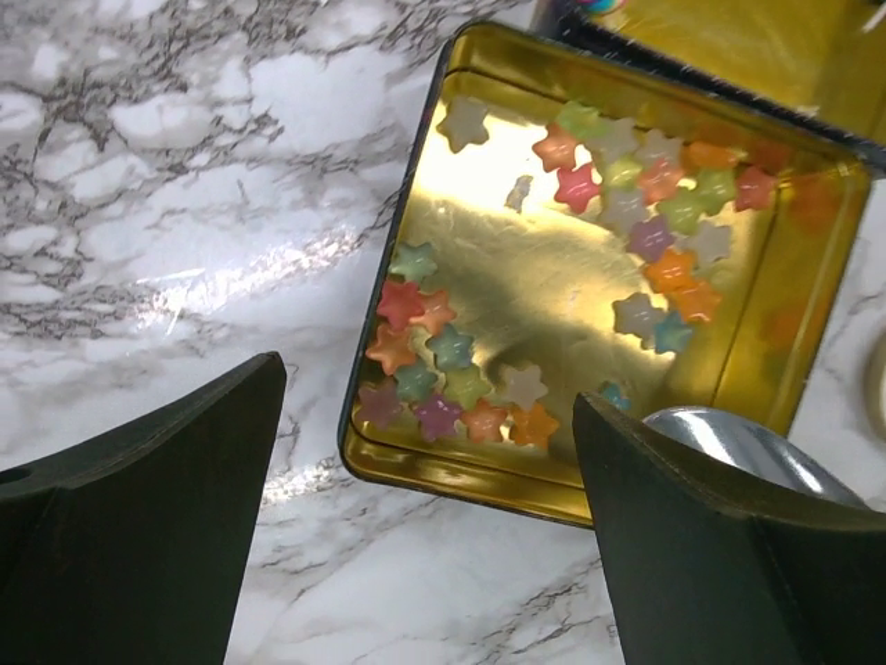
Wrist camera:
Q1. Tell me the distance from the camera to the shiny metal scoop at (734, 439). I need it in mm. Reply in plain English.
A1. The depth of the shiny metal scoop at (734, 439) is 174 mm.

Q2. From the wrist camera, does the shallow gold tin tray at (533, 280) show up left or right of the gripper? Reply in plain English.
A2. In the photo, the shallow gold tin tray at (533, 280) is found to the right of the gripper.

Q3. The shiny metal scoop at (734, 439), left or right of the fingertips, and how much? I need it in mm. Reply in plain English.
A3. I need to move sideways to line up with the shiny metal scoop at (734, 439), and the move is 100 mm to the right.

